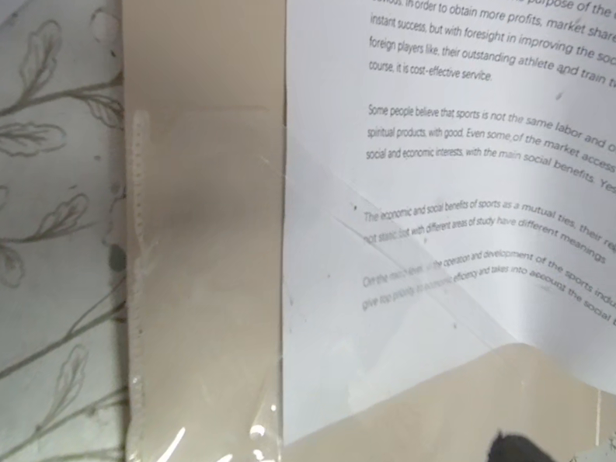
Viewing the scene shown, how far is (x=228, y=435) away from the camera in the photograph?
142mm

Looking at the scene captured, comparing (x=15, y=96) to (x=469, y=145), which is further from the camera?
(x=469, y=145)

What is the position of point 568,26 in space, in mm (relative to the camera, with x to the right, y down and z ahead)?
(80, -61, 167)

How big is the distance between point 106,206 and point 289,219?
51 millimetres

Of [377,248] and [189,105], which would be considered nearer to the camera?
[189,105]

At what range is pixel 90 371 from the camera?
0.374 feet

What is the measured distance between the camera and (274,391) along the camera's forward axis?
0.491ft

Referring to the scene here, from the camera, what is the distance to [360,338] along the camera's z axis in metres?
0.170

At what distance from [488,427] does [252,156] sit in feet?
0.524

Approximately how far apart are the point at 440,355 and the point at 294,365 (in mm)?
69

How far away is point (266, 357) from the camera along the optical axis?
145mm

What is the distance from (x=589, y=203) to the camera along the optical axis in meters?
0.189

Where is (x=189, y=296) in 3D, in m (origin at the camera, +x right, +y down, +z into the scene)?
(-0.030, 0.014, 0.126)

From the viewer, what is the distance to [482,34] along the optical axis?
0.169 m

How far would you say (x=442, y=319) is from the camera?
197 millimetres

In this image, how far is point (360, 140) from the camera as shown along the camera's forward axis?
0.155 meters

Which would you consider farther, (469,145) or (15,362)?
(469,145)

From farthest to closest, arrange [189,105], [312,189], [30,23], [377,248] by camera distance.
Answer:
[377,248] > [312,189] > [189,105] > [30,23]

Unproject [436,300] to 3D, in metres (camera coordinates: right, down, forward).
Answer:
(0.043, 0.022, 0.193)

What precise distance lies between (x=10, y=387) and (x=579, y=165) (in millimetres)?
179

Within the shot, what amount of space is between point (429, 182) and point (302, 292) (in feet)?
0.195

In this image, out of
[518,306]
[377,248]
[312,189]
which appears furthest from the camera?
[518,306]

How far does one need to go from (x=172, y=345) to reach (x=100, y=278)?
2.4cm
